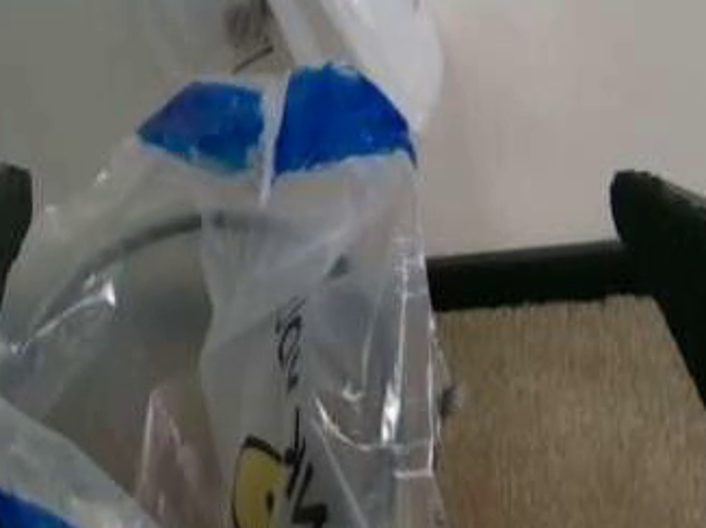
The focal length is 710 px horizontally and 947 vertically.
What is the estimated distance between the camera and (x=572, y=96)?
61.0 cm

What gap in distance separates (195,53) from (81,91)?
7.24 inches

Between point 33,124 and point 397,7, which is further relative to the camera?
point 33,124

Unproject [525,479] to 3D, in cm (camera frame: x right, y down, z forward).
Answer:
(13.8, 13.2, 62.6)

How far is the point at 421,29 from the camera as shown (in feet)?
1.762

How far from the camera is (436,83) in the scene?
0.551 meters

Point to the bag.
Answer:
[297,364]

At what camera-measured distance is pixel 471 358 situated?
705 millimetres

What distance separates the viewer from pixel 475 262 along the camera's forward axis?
2.331 feet

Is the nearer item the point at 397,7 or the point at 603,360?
the point at 397,7

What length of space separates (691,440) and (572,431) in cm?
8.7

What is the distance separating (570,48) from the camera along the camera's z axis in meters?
0.588

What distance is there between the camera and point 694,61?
0.584m

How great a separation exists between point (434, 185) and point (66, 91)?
1.217 feet

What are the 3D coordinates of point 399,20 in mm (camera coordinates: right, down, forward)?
(32, -133, 514)

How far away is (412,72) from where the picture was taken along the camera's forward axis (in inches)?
20.71

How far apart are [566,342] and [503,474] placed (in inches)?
4.72
